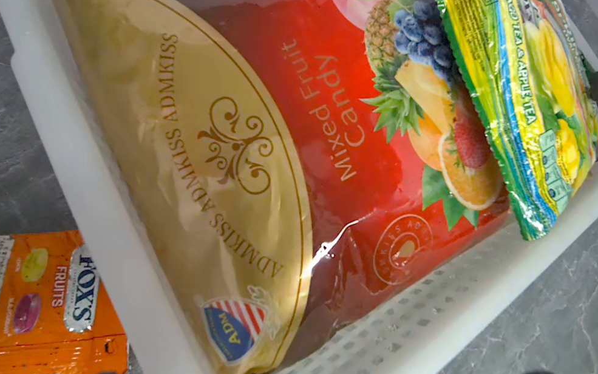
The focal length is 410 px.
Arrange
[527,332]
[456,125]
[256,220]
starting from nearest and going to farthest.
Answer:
[256,220] < [456,125] < [527,332]

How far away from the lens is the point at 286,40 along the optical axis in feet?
0.596

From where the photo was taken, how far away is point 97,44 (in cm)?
17.6

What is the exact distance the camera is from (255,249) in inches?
6.77

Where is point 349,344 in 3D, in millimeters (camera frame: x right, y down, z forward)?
(27, 76, 217)

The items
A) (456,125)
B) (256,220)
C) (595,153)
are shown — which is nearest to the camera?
(256,220)

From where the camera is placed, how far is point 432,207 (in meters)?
0.196

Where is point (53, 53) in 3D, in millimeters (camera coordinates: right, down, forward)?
(-108, -56, 184)

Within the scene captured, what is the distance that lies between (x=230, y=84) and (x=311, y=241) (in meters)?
0.072

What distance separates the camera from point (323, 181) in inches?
6.97

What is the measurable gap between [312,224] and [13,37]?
5.94 inches

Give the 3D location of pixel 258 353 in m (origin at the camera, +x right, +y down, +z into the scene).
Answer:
(-0.016, 0.064, 0.175)

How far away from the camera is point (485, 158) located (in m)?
0.208

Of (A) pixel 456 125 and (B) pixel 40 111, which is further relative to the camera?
(A) pixel 456 125

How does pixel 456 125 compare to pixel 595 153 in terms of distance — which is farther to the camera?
pixel 595 153

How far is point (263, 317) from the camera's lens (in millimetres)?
173

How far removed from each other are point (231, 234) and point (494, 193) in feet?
0.458

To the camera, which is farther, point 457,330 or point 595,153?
point 595,153

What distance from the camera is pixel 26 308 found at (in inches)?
8.86

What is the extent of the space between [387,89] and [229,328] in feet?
0.399

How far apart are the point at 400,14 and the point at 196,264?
14.7cm

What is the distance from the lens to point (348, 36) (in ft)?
0.622

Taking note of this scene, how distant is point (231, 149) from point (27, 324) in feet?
0.485
